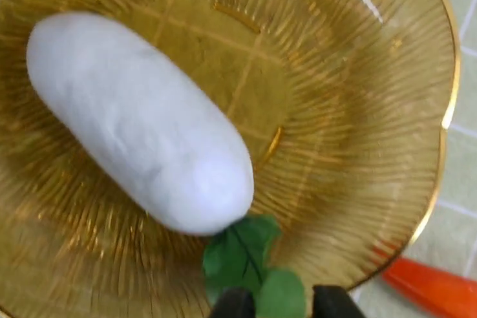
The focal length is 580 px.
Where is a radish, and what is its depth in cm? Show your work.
Position in the image: (150, 127)
Opposite edges: (44, 19), (239, 218)
Apparent span = sqrt((239 - 44)^2 + (218 - 19)^2) = 279 px
Physical span: about 12.1 cm
Distance from the camera = focal length * physical span / apparent span = 580 * 12.1 / 279 = 25.2 cm
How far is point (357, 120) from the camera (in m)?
0.29
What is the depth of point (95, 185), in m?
0.29
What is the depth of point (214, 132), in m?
0.24
